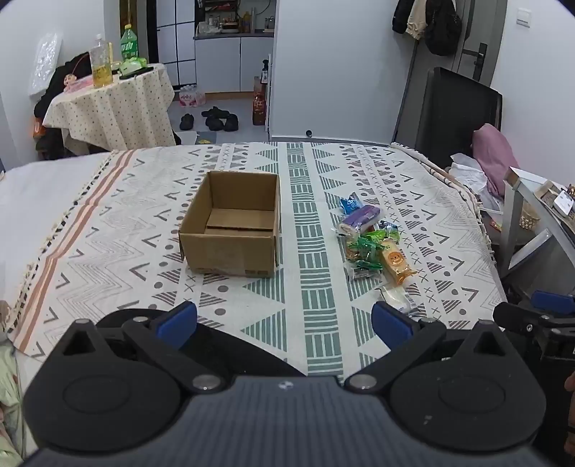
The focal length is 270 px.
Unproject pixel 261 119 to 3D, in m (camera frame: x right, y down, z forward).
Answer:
(-0.184, -0.963, 1.996)

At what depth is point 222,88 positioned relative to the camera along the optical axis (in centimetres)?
251.1

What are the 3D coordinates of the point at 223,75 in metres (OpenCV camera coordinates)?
(-0.646, -1.730, 2.404)

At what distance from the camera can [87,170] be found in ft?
2.34

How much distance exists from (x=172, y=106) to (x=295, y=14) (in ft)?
5.71

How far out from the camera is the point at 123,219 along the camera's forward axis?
1.831 feet

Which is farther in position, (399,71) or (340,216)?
(399,71)

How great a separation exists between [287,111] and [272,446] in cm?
186.3

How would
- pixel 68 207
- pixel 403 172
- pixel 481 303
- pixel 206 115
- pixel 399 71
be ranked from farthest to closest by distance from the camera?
pixel 206 115
pixel 399 71
pixel 403 172
pixel 68 207
pixel 481 303

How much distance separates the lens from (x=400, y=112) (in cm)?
164.9

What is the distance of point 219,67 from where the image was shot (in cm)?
233.2

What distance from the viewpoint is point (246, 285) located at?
453mm

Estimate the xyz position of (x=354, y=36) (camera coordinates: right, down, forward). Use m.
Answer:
(0.433, -1.262, 1.270)

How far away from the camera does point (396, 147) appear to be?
906 millimetres

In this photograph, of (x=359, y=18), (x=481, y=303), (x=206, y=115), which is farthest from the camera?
(x=206, y=115)

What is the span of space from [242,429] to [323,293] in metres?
0.42

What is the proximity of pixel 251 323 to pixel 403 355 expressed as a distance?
1.181ft

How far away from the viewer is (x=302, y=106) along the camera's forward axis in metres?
1.64

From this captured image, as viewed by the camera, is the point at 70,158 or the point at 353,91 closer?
the point at 70,158

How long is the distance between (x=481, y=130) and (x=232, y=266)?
0.98 m

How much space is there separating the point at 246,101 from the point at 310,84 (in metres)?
1.21

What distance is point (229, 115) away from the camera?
1.97m

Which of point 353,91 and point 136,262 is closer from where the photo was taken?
point 136,262
